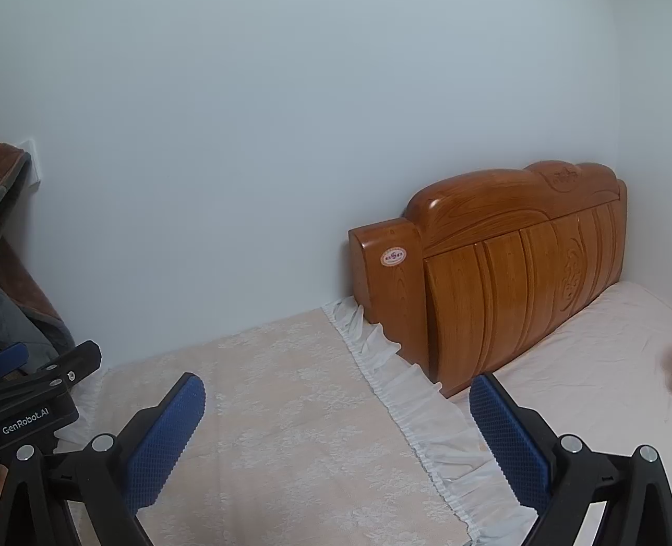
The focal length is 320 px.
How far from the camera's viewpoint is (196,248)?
1.943 feet

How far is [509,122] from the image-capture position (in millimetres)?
737

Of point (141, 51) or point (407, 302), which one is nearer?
point (141, 51)

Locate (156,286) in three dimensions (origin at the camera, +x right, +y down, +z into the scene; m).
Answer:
(-0.369, 0.025, 0.587)

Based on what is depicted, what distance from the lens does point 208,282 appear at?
63.1 cm

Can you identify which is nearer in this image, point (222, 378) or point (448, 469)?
point (448, 469)

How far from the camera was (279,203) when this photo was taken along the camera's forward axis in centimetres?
61.9

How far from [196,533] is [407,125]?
0.838 meters

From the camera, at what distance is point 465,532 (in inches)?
11.01

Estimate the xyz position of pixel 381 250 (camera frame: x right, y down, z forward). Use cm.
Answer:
(9.0, -4.6, 63.5)

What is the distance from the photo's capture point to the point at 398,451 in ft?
1.347

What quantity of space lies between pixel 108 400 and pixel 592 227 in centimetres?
156.7

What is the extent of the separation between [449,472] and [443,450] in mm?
38

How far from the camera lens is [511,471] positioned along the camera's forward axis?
2.77 inches

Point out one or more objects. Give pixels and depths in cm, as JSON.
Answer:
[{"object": "white wall", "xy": [284, 125], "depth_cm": 55.6}, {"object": "pink bed sheet", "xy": [598, 391], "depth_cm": 71.4}, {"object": "carved wooden headboard", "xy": [510, 276], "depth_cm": 76.0}]

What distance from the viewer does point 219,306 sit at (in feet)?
2.168

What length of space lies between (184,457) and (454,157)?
0.851 metres

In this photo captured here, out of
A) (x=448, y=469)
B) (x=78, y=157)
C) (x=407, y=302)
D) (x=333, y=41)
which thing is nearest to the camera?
(x=448, y=469)
